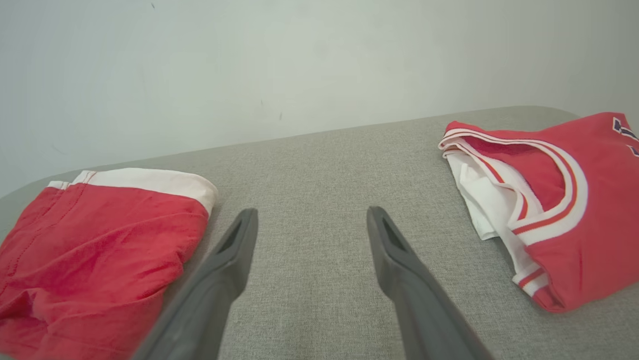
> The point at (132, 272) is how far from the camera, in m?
0.184 metres
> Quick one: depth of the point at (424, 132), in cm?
38.5 centimetres
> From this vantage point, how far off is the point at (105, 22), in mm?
560 millimetres
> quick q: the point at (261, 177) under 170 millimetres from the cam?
No
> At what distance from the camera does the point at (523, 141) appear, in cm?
24.2 centimetres
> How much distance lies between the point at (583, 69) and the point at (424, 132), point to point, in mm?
445 millimetres
